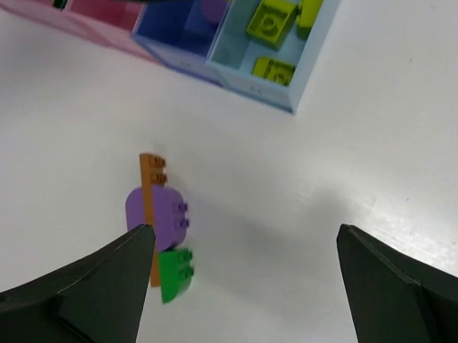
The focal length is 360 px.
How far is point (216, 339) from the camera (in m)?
0.35
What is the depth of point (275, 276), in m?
0.34
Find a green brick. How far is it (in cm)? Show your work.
Position in the image: (177, 271)
Edge pixels: (174, 249), (178, 295)
Size in the image = √((178 − 174)² + (295 − 249)²) = 46 px
True size ≈ 4.3 cm
Distance from the camera = focal length × true size ÷ size in the image = 360 × 4.3 ÷ 46 = 33.7 cm
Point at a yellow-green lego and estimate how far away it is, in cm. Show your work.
Position in the image: (275, 15)
Edge pixels: (255, 12), (289, 29)
Size in the image = √((289 − 255)² + (29 − 12)²) = 38 px
True size ≈ 3.7 cm
Distance from the camera = focal length × true size ÷ size in the image = 360 × 3.7 ÷ 38 = 35.1 cm
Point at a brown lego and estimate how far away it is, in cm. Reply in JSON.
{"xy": [152, 165], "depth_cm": 34.7}
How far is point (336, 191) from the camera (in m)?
0.34
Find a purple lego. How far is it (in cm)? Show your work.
Position in the image: (171, 223)
Edge pixels: (168, 187), (173, 245)
Size in the image = √((173 − 168)² + (245 − 187)²) = 58 px
True size ≈ 5.5 cm
Distance from the camera = focal length × true size ÷ size in the image = 360 × 5.5 ÷ 58 = 34.1 cm
